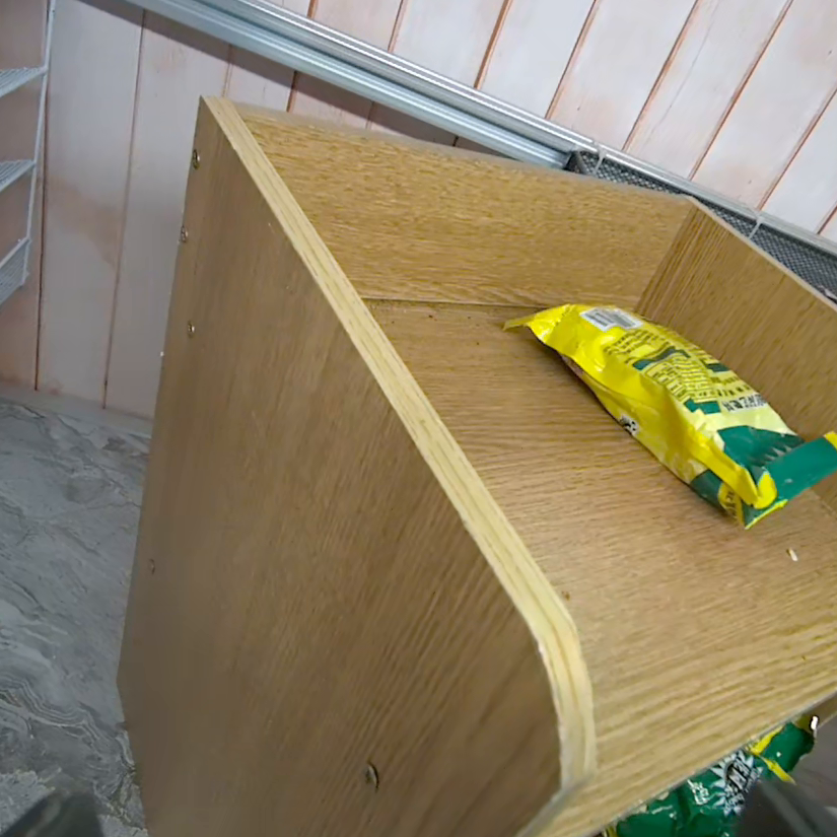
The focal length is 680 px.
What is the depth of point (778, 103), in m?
0.555
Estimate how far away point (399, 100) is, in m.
0.527
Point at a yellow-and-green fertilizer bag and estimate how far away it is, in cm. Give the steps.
Pixel: (670, 391)
Edge pixels: (553, 308), (803, 490)
Size in pixels = sqrt((803 - 553)^2 + (490 - 308)^2) = 309 px
True size ≈ 14.2 cm
Depth = focal length * true size / size in pixels = 680 * 14.2 / 309 = 31.2 cm
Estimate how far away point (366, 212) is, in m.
0.317
